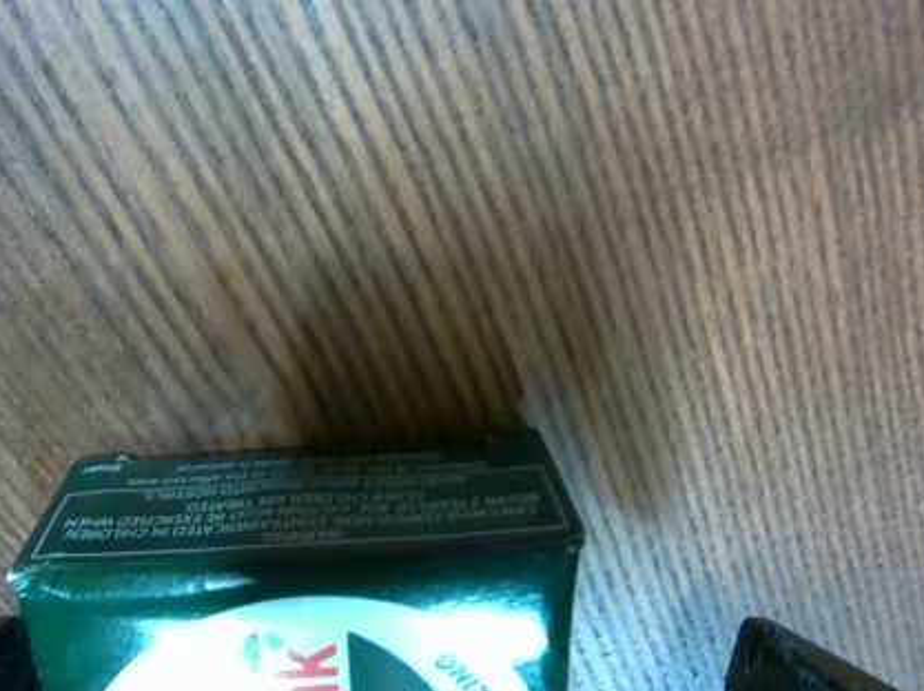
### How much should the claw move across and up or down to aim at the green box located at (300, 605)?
left 8 mm, up 18 mm

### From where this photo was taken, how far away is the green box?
approximately 78 mm

